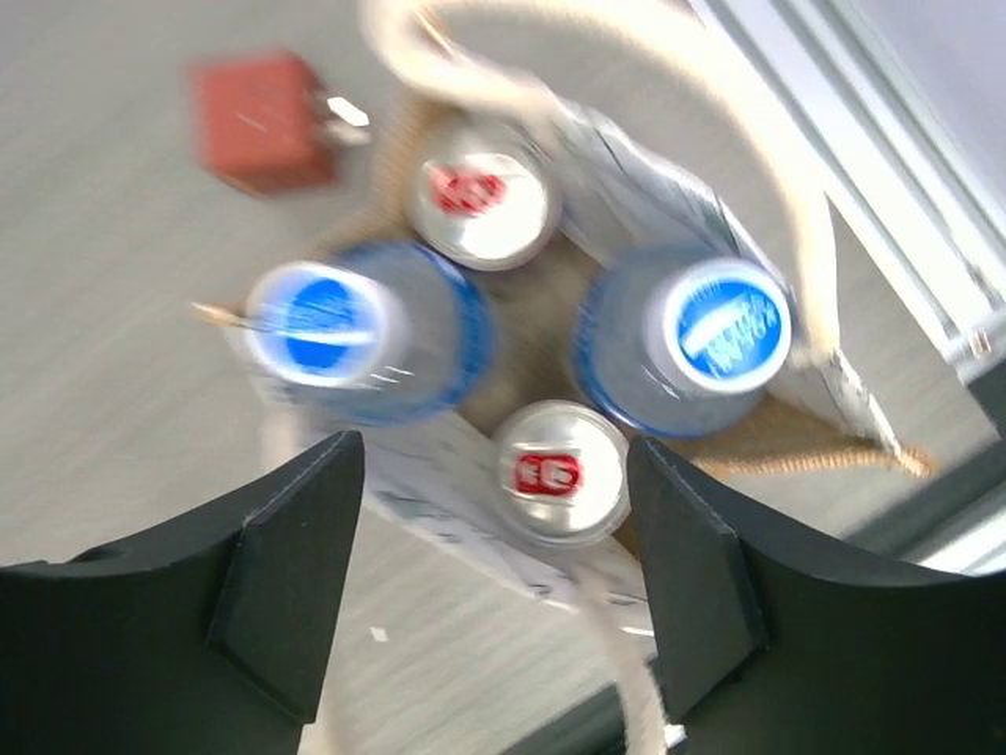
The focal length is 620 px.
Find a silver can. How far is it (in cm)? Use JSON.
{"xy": [560, 471], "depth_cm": 21.8}
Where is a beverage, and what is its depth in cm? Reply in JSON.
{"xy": [682, 338], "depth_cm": 14.7}
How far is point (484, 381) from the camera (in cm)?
35.3
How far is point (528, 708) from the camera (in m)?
0.356
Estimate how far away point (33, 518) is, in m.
0.381
